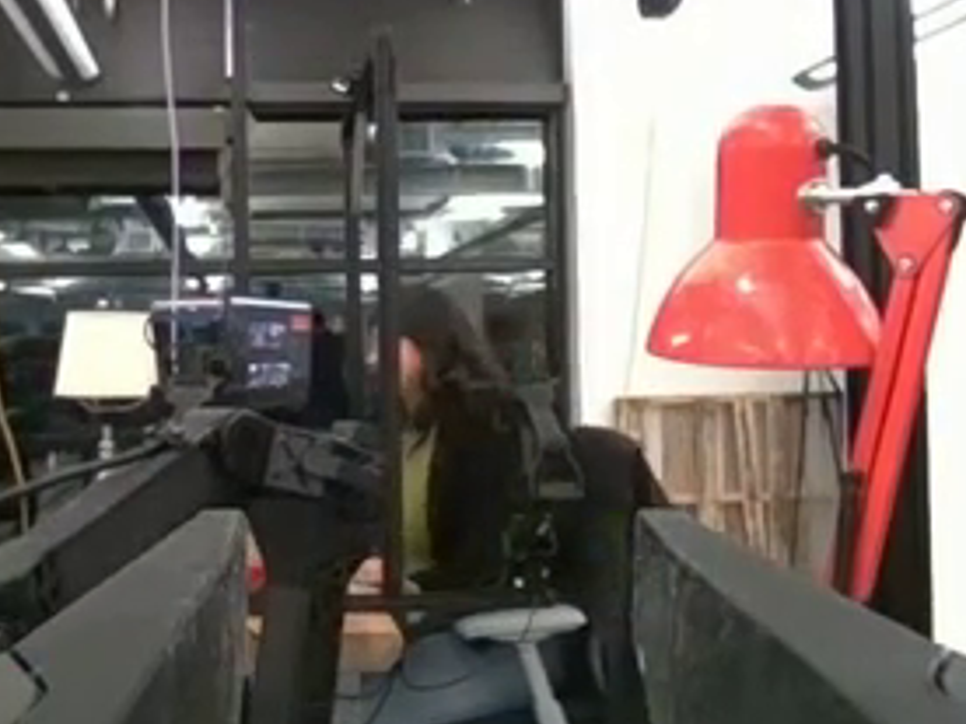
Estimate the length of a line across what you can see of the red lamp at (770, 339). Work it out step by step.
Real span ≈ 13.2 cm
Endpoints: (660, 311), (921, 378)
Apparent span = √((921 - 660)² + (378 - 311)²) = 269 px
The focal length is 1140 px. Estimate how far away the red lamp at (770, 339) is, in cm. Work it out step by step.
Depth = focal length × real span / apparent span = 1140 × 13.2 / 269 = 55.9 cm
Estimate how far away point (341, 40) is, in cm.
520.8
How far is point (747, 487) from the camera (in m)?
5.371
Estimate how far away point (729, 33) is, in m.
5.090
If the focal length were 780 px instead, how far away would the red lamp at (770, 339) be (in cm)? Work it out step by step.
Depth = focal length × real span / apparent span = 780 × 13.2 / 269 = 38.3 cm
